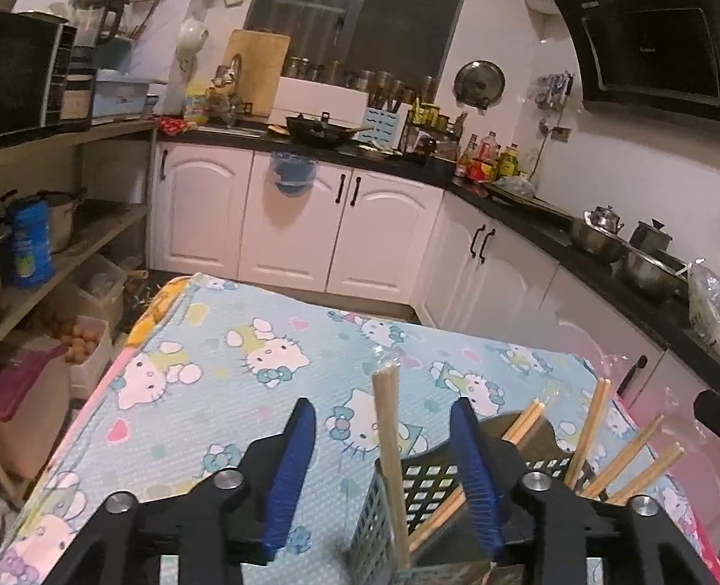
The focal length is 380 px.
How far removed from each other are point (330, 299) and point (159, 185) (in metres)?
0.934

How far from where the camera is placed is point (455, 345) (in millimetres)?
604

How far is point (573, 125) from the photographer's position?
1.504m

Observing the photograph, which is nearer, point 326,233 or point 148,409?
point 148,409

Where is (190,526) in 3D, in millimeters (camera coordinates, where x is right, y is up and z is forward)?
(-34, -44, 57)

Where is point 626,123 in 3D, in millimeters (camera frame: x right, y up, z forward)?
(1096, 741, 1171)

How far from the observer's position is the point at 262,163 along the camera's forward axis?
1414 millimetres

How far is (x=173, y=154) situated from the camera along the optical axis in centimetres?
132.9

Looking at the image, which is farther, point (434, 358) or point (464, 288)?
point (464, 288)

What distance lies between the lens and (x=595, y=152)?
53.43 inches

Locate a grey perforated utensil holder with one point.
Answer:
(418, 541)

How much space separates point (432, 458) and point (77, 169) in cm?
172.1

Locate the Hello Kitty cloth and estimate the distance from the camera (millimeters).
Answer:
[210,393], 381 millimeters

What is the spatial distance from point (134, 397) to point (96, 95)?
3.312 feet

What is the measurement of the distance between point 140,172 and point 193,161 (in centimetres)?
23.4

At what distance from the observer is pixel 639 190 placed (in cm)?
110.7

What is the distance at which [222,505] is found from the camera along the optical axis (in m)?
0.065

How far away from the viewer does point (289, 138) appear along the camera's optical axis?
4.942 ft
